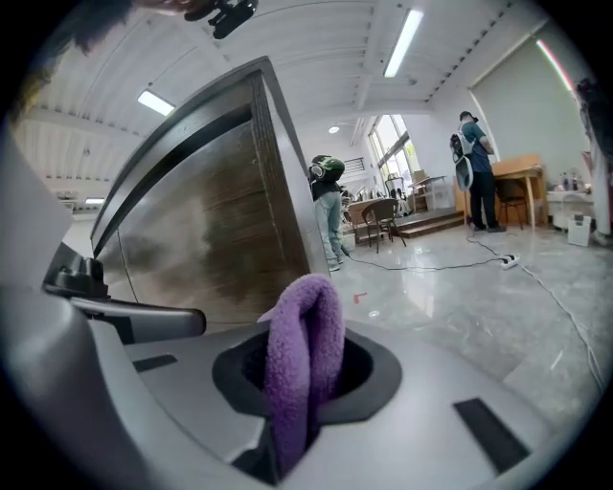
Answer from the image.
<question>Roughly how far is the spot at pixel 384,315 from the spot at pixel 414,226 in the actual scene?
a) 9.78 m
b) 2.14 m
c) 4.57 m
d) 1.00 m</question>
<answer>b) 2.14 m</answer>
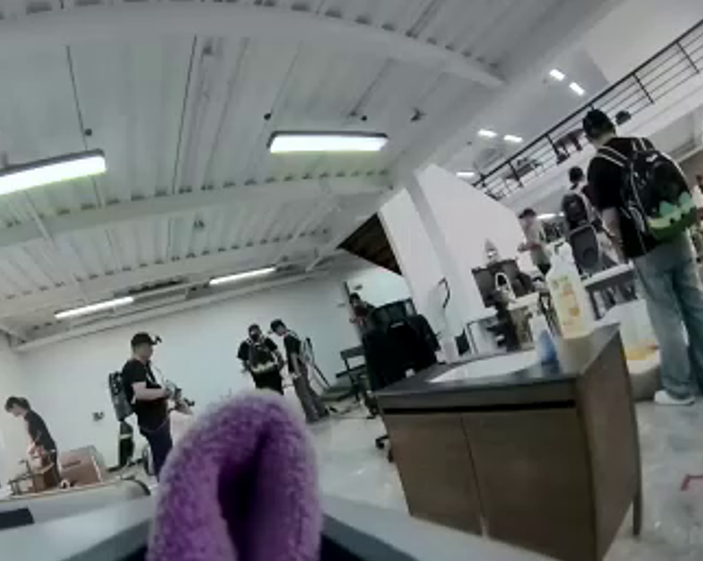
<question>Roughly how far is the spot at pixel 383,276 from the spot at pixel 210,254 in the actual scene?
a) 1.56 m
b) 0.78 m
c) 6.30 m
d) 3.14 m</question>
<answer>d) 3.14 m</answer>
